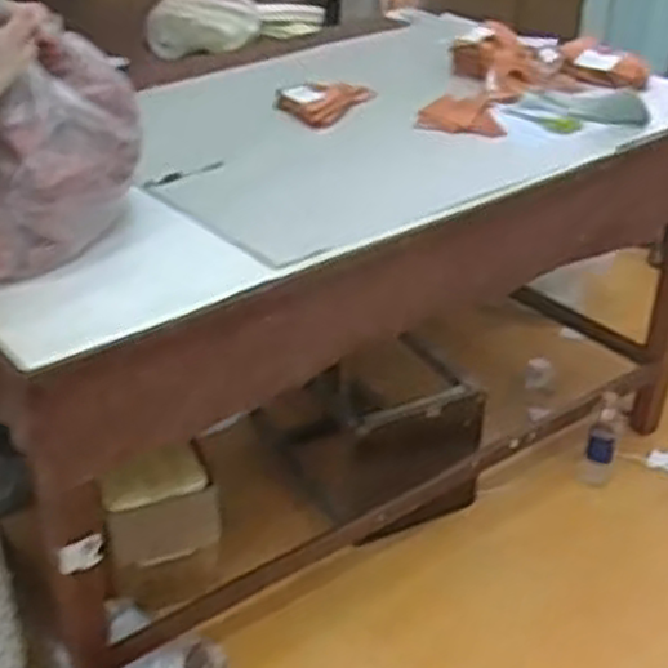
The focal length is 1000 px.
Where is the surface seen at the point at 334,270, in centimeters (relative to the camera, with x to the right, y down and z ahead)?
(-0.1, -8.9, 143.5)

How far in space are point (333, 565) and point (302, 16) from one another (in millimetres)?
1352

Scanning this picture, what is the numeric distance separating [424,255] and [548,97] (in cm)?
48.6

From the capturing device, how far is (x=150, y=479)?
5.488ft

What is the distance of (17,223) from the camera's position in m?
1.304

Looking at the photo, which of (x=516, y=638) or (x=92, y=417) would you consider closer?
(x=92, y=417)

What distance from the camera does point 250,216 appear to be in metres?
1.571

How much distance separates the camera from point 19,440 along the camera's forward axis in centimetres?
123.9

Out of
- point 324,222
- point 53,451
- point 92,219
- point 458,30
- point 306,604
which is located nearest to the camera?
point 53,451

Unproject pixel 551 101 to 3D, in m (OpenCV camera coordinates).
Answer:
(0.380, -0.406, 1.829)

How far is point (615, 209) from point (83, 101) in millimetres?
921

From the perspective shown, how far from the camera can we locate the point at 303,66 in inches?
81.06

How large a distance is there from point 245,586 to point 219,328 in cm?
62.2

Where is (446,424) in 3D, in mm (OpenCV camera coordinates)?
(209, 171, 1872)

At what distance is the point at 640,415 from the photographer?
2.205 m

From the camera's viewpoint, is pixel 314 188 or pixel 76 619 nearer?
pixel 76 619

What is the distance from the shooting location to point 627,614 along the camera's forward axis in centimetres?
184.8

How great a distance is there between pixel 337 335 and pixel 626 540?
0.859m

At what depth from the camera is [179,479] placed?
1.705 metres

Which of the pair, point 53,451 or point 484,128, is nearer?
point 53,451

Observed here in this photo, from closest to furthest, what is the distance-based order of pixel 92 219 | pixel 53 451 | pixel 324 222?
pixel 53 451 < pixel 92 219 < pixel 324 222

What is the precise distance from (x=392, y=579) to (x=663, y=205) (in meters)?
0.827

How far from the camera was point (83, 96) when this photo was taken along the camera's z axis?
4.481 ft
